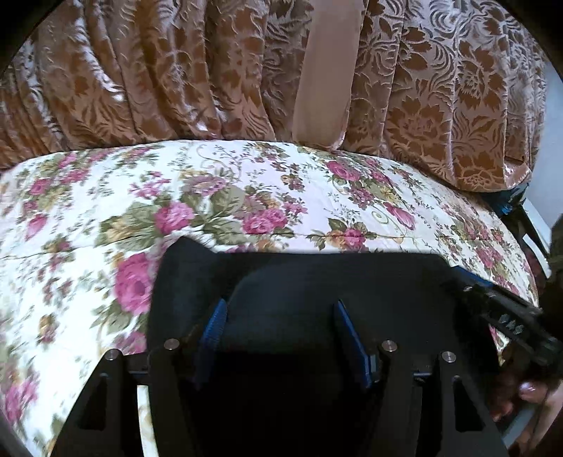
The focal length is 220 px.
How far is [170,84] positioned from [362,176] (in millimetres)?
402

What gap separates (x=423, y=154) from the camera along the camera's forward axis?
468 millimetres

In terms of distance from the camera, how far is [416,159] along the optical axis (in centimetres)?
50.1

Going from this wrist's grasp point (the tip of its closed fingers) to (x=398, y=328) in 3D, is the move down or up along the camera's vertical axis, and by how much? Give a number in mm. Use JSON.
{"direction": "down", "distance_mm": 23}

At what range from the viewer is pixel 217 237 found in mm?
207

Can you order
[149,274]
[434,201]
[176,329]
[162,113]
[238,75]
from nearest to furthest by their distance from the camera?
1. [176,329]
2. [149,274]
3. [238,75]
4. [162,113]
5. [434,201]

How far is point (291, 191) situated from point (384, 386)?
0.27 meters

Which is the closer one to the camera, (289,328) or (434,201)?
(289,328)

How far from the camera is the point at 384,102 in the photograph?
36.7cm

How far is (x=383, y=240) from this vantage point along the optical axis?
269mm

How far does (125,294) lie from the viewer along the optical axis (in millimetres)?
147

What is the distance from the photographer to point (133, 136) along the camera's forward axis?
0.34 metres

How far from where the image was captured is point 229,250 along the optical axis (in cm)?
20.0

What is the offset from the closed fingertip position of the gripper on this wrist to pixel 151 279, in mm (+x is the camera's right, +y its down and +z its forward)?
(-111, -6, 33)

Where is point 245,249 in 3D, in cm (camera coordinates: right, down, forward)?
(-3.3, 0.4, 20.5)

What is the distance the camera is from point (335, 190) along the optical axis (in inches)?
12.70

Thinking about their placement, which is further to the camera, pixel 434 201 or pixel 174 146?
pixel 434 201

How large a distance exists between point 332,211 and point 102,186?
33.4 centimetres

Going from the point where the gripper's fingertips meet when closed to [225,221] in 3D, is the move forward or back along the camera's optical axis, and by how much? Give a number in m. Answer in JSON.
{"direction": "forward", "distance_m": 0.095}

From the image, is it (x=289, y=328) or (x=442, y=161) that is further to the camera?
(x=442, y=161)

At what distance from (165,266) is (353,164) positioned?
39.1 centimetres

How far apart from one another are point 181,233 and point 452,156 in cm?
67.8

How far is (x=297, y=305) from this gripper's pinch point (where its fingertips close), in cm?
1.2

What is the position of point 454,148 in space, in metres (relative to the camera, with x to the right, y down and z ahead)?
(0.490, -0.272, 0.414)

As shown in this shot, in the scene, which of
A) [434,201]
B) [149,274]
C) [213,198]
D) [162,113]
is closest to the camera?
[149,274]

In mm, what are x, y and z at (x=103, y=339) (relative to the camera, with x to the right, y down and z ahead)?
(-140, 75, 118)

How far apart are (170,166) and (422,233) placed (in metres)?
0.42
